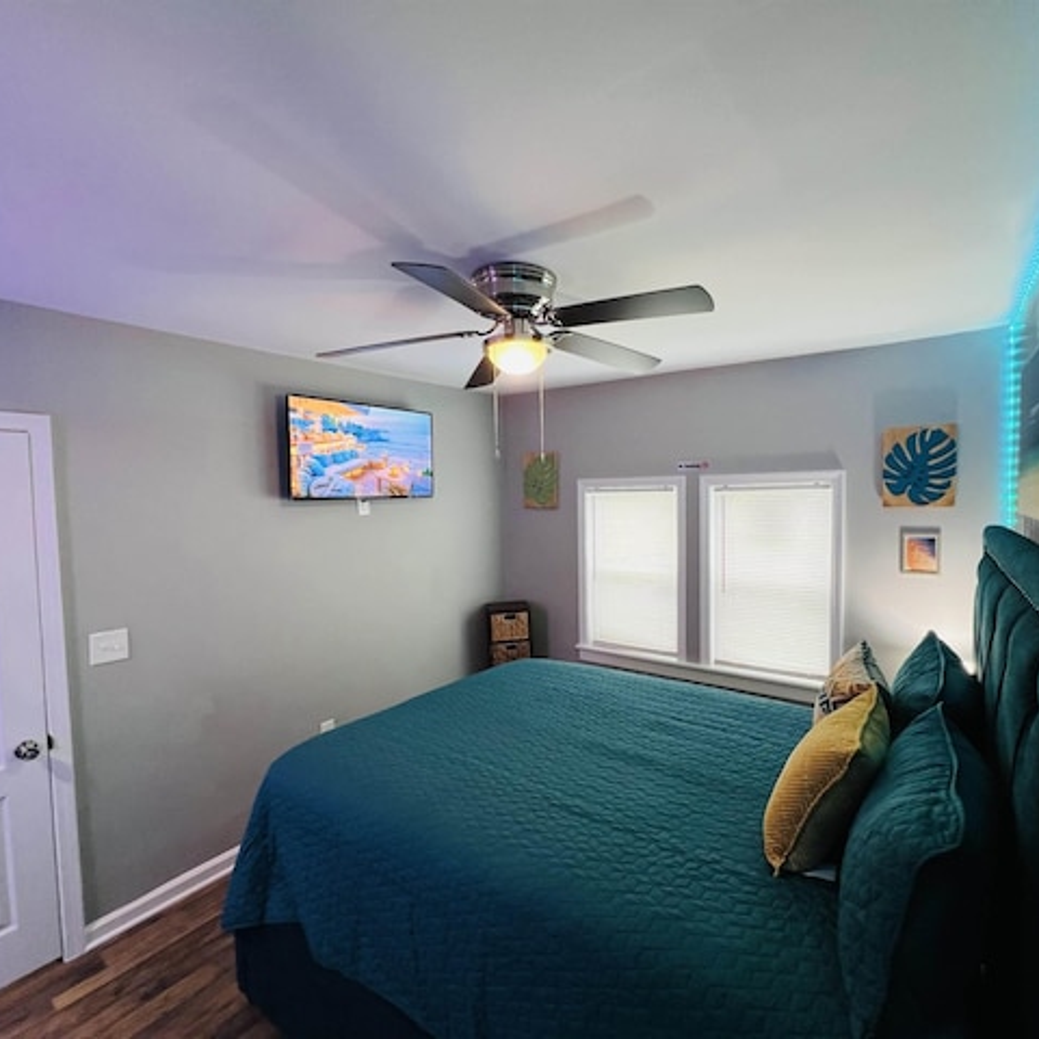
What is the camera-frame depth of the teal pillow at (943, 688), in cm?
171.2
